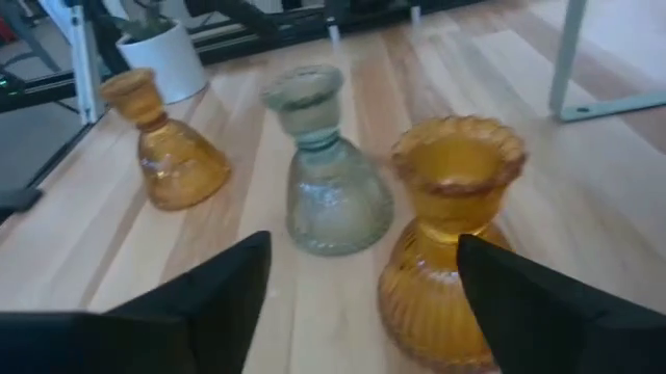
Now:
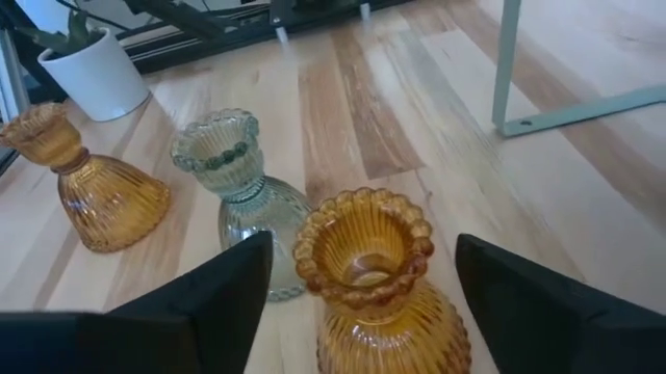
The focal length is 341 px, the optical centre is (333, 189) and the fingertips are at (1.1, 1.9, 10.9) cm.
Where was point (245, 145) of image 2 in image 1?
[332, 91]
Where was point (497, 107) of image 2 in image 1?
[556, 93]
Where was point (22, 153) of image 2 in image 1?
[116, 108]
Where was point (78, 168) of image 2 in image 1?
[157, 129]
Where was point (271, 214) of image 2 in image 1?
[339, 171]
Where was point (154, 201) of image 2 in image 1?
[217, 168]
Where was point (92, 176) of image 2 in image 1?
[168, 137]
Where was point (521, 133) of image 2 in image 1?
[579, 118]
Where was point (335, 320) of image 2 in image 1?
[405, 251]
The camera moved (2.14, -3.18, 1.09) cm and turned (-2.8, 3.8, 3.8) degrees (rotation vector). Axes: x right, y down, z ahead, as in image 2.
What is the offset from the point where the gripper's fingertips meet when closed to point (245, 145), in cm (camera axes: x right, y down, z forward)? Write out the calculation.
Match in image 1: (332, 91)
Lens distortion: small
Corrected for the turn = (332, 91) rotated by (2.8, -3.8, -3.8) degrees = (302, 73)
Parallax in y = 73 − 145 = -72 px
Pixels from centre = 73 − 189 = -116 px
Depth = (focal length × move down − pixels from centre × move ahead) / parallax = (341 × (-3.18) − (-116) × 1.09) / (-72) = (-1084.38 − (-126.44)) / (-72) = -957.94 / (-72) = 13.3 cm
Right of the camera = (x − centre x) × depth / focal length = (245 − 333) × 13.3 / 341 = -3.4 cm
Down from the camera = (y − centre y) × depth / focal length = (145 − 189) × 13.3 / 341 = -1.7 cm
From the fingertips = (right, down, depth) − fingertips = (-3.4, -1.7, 13.3) − (1.1, 1.9, 10.9) = (-4.5, -3.6, 2.4) cm
Between the fingers? no
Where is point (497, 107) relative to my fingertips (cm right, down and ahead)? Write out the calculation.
Match in image 1: (556, 93)
Lens distortion: small
Corrected for the turn = (556, 93) rotated by (2.8, -3.8, -3.8) degrees = (521, 65)
Parallax in y = 65 − 107 = -42 px
Pixels from centre = 65 − 189 = -124 px
Depth = (focal length × move down − pixels from centre × move ahead) / parallax = (341 × (-3.18) − (-124) × 1.09) / (-42) = (-1084.38 − (-135.16)) / (-42) = -949.22 / (-42) = 22.6 cm
Right of the camera ≈ 11.0 cm
Down from the camera ≈ -5.5 cm
From the fingertips = (right, down, depth) − fingertips = (11.0, -5.5, 22.6) − (1.1, 1.9, 10.9) = (9.9, -7.4, 11.7) cm
Between the fingers? no
